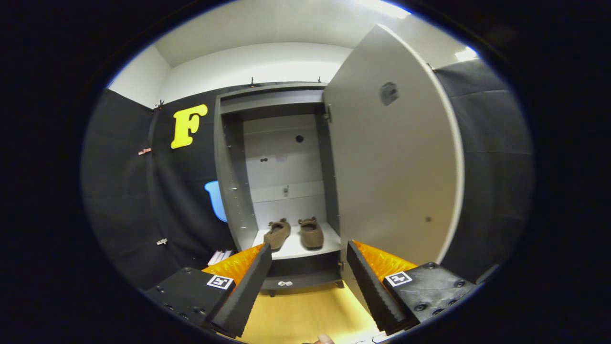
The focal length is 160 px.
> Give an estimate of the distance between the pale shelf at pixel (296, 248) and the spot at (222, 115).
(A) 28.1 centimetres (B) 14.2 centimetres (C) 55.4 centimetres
(C) 55.4 centimetres
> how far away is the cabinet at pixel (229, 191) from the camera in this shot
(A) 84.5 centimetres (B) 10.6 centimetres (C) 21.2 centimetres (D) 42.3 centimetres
(D) 42.3 centimetres
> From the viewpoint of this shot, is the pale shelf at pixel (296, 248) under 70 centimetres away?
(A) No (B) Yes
(B) Yes
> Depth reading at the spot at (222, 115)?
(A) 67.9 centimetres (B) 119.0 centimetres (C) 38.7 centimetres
(C) 38.7 centimetres
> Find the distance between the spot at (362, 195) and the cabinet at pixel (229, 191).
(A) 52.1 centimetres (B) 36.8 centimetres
(B) 36.8 centimetres
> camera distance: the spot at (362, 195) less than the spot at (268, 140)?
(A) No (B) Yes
(B) Yes
